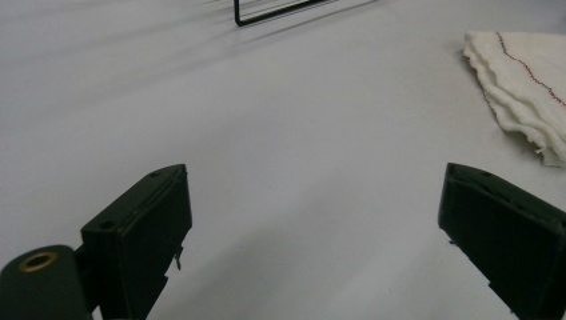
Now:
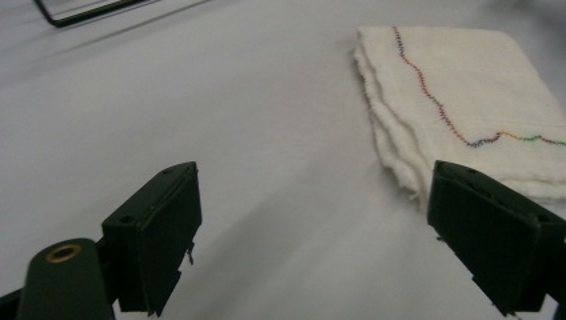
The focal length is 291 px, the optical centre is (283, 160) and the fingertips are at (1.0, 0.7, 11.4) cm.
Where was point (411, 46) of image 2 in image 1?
[513, 46]
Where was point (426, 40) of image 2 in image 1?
[525, 42]
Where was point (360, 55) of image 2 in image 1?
[471, 52]
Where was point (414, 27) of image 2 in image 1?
[513, 32]
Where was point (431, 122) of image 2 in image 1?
[545, 99]
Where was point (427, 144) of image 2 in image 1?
[547, 114]
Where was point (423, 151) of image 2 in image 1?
[544, 118]
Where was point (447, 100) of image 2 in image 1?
[554, 85]
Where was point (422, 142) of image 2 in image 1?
[542, 111]
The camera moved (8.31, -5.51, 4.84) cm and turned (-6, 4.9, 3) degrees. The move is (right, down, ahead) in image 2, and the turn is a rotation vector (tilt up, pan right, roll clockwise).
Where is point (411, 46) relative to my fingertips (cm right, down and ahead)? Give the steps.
Same point in image 1: (513, 46)
Lens distortion: small
Corrected for the turn = (513, 46) rotated by (6, -4.9, -3) degrees = (478, 6)
Disparity in x = 478 - 411 = 67 px
Pixels from centre = 478 - 283 = 195 px
Depth = (focal length × move right - pixels from centre × move ahead) / disparity = (291 × 8.31 - 195 × 4.84) / 67 = (2418.21 - 943.8) / 67 = 1474.41 / 67 = 22.0 cm
Right of the camera ≈ 9.8 cm
Down from the camera ≈ -8.8 cm
From the fingertips = (right, down, depth) - fingertips = (9.8, -8.8, 22.0) - (1.0, 0.7, 11.4) = (8.8, -9.5, 10.6) cm
Between the fingers? no
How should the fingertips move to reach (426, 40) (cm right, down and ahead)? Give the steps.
Same point in image 1: (525, 42)
Lens distortion: small
Corrected for the turn = (525, 42) rotated by (6, -4.9, -3) degrees = (489, 2)
Disparity in x = 489 - 426 = 63 px
Pixels from centre = 489 - 283 = 206 px
Depth = (focal length × move right - pixels from centre × move ahead) / disparity = (291 × 8.31 - 206 × 4.84) / 63 = (2418.21 - 997.04) / 63 = 1421.17 / 63 = 22.6 cm
Right of the camera ≈ 11.2 cm
Down from the camera ≈ -9.4 cm
From the fingertips = (right, down, depth) - fingertips = (11.2, -9.4, 22.6) - (1.0, 0.7, 11.4) = (10.2, -10.1, 11.2) cm
Between the fingers? no
